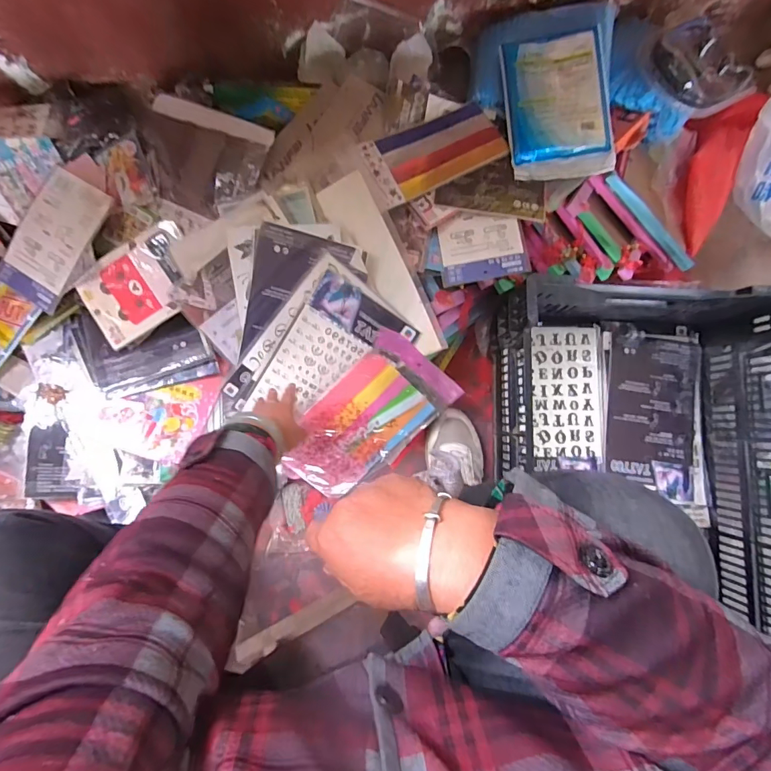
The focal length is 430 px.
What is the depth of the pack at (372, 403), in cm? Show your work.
Edges: (413, 344), (288, 476)
True size ≈ 28.6 cm
Apparent size = √((413 - 288)² + (476 - 344)²) = 182 px
Depth = focal length · true size / apparent size = 430 · 28.6 / 182 = 67.6 cm
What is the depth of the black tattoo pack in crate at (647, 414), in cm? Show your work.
Edges: (683, 328), (676, 504)
True size ≈ 30.5 cm
Apparent size = √((683 - 676)² + (504 - 328)²) = 176 px
Depth = focal length · true size / apparent size = 430 · 30.5 / 176 = 74.5 cm
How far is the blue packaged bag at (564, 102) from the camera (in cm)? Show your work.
Edges: (551, 37), (565, 180)
True size ≈ 21.7 cm
Apparent size = √((565 - 551)² + (180 - 37)²) = 144 px
Depth = focal length · true size / apparent size = 430 · 21.7 / 144 = 64.8 cm
